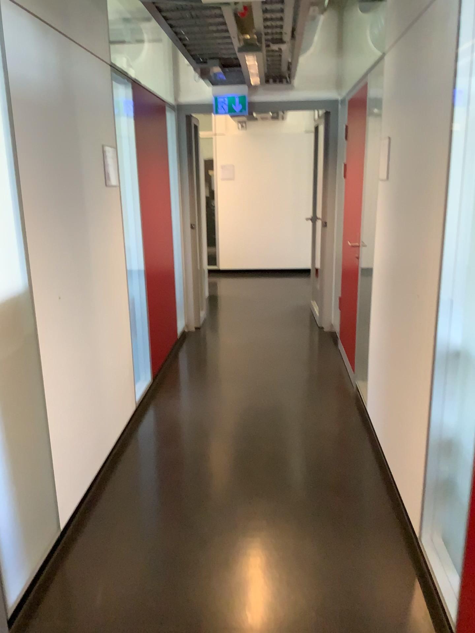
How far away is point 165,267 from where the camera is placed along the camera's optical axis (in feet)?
15.2

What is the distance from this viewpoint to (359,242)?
3.66 m

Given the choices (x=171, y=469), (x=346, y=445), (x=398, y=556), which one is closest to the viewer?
(x=398, y=556)

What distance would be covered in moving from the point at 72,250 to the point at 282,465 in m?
1.56

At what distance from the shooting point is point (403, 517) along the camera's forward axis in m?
2.26

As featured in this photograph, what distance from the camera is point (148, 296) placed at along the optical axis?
3.94m

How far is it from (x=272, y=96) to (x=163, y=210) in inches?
60.4

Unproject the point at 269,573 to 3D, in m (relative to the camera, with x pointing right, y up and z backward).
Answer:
(0.13, -1.04, -2.08)

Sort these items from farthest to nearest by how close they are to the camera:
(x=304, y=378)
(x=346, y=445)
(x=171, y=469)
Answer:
(x=304, y=378)
(x=346, y=445)
(x=171, y=469)

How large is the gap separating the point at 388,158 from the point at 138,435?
211 centimetres

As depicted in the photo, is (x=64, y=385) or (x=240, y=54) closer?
(x=64, y=385)

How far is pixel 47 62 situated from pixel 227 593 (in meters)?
2.21

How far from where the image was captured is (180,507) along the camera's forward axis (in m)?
2.51

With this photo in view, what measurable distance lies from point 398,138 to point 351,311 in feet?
5.49

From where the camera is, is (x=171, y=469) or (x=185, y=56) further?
(x=185, y=56)

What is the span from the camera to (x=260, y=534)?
2.31m

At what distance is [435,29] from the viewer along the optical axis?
1861 mm

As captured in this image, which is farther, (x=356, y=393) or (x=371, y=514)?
(x=356, y=393)

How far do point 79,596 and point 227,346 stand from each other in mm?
2988

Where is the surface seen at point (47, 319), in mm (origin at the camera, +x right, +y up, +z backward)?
(-778, -39, -2160)

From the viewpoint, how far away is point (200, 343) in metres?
4.91

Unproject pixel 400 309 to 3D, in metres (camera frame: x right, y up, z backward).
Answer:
(0.74, 0.00, -2.36)

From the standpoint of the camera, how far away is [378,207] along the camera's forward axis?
3.29 meters
